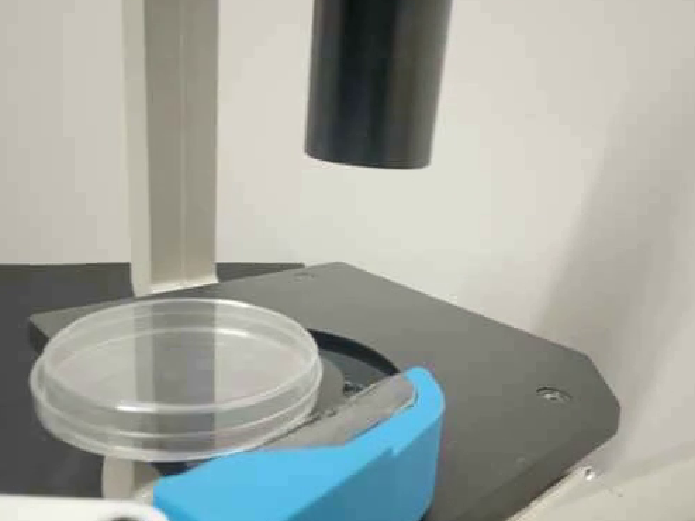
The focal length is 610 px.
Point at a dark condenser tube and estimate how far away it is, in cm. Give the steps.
Pixel: (380, 17)
Opposite edges: (311, 59), (440, 69)
Span in the image = √((440 − 311)² + (69 − 59)²) = 129 px
True span ≈ 4.0 cm
Depth = focal length × true span / span in the image = 610 × 4.0 / 129 = 18.9 cm
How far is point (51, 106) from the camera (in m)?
0.814
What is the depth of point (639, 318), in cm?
34.6
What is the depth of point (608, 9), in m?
0.332
